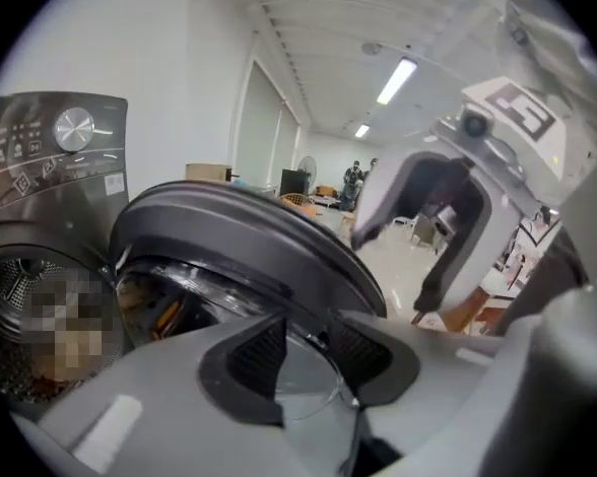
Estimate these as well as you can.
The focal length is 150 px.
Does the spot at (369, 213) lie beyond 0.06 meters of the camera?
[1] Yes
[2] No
[1] Yes
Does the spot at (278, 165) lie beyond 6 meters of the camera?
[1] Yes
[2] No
[2] No
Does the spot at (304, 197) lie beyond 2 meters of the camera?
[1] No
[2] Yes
[2] Yes
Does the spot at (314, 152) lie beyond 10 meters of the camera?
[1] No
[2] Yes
[1] No
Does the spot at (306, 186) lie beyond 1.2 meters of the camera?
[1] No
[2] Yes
[2] Yes
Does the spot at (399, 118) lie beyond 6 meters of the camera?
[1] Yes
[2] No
[2] No
